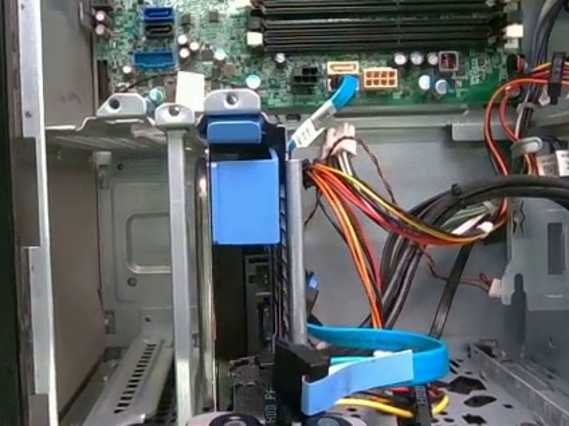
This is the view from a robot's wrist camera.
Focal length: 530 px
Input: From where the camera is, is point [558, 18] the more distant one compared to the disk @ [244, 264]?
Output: Yes.
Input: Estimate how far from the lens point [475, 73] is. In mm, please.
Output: 319 millimetres.
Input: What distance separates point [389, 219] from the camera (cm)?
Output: 26.4 centimetres.
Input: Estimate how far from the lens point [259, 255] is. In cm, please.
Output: 17.5 centimetres.
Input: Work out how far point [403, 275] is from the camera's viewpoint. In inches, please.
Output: 10.9 inches.
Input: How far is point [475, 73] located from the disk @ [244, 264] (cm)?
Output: 21.5 centimetres.
